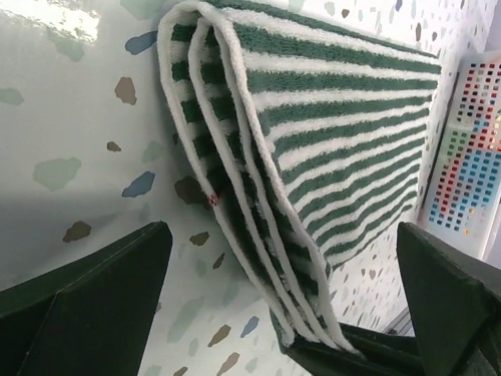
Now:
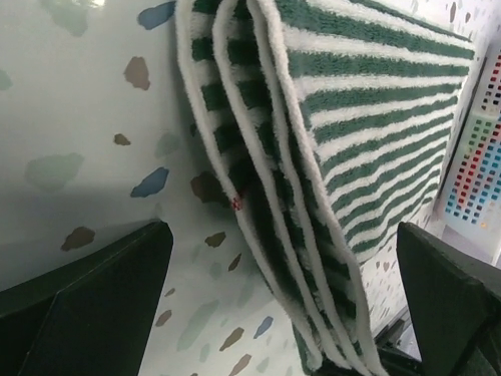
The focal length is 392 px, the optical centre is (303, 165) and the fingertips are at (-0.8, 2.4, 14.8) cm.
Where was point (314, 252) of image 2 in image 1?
[277, 239]
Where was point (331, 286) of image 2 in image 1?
[295, 269]
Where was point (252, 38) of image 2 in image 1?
[220, 61]
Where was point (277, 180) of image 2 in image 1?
[244, 180]
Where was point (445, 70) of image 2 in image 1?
[411, 84]
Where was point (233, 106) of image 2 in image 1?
[207, 119]
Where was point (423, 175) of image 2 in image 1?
[399, 183]
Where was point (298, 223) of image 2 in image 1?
[262, 215]
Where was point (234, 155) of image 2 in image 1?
[212, 160]
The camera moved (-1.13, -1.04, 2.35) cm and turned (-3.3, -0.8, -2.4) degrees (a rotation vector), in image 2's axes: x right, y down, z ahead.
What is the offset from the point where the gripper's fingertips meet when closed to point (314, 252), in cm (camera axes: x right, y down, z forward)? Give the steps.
In image 1: (277, 239)
Lens distortion: small
With the camera's turn undone = (277, 239) rotated by (3.3, 0.8, 2.4) degrees = (280, 215)
Shift in y = 215 - 252 = -37 px
Pixels from centre = 215 - 165 = 50 px
Depth = (focal length · move down - pixels from centre · move ahead) / shift = (392 · (-1.04) - 50 · 2.35) / (-37) = (-407.68 - 117.5) / (-37) = -525.18 / (-37) = 14.2 cm
Right of the camera = (x - centre x) · depth / focal length = (314 - 303) · 14.2 / 392 = 0.4 cm
Down from the camera = (y - centre y) · depth / focal length = (252 - 165) · 14.2 / 392 = 3.2 cm
Offset = (right, down, depth) - fingertips = (0.4, 3.2, 14.2) - (-0.8, 2.4, 14.8) = (1.2, 0.8, -0.6) cm
Would closing now pinch that exact spot? yes
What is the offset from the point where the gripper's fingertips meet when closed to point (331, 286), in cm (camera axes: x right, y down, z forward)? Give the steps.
In image 1: (295, 269)
Lens distortion: small
With the camera's turn undone = (295, 269) rotated by (3.3, 0.8, 2.4) degrees = (297, 245)
Shift in y = 245 - 286 = -41 px
Pixels from centre = 245 - 165 = 80 px
Depth = (focal length · move down - pixels from centre · move ahead) / shift = (392 · (-1.04) - 80 · 2.35) / (-41) = (-407.68 - 188) / (-41) = -595.68 / (-41) = 14.5 cm
Right of the camera = (x - centre x) · depth / focal length = (331 - 303) · 14.5 / 392 = 1.0 cm
Down from the camera = (y - centre y) · depth / focal length = (286 - 165) · 14.5 / 392 = 4.5 cm
Offset = (right, down, depth) - fingertips = (1.0, 4.5, 14.5) - (-0.8, 2.4, 14.8) = (1.8, 2.1, -0.3) cm
Would closing now pinch that exact spot? maybe
